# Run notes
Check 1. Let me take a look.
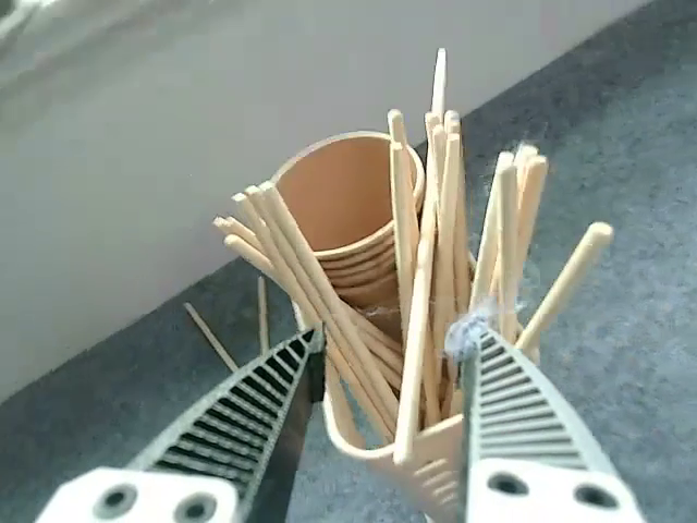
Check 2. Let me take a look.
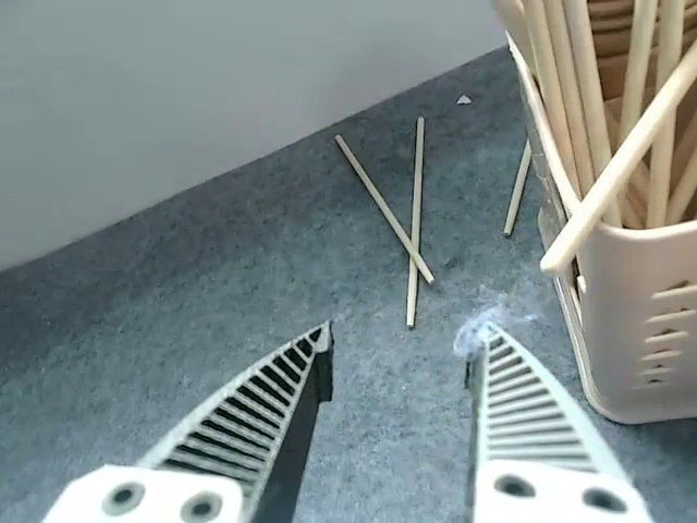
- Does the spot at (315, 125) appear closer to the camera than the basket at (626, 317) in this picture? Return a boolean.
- False
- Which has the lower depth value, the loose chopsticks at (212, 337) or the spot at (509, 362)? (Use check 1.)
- The spot at (509, 362)
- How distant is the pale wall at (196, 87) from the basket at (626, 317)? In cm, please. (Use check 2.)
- 37.2 centimeters
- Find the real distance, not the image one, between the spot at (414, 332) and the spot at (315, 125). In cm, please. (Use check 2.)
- 23.9 centimeters
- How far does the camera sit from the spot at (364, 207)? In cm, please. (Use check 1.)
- 26.4 centimeters
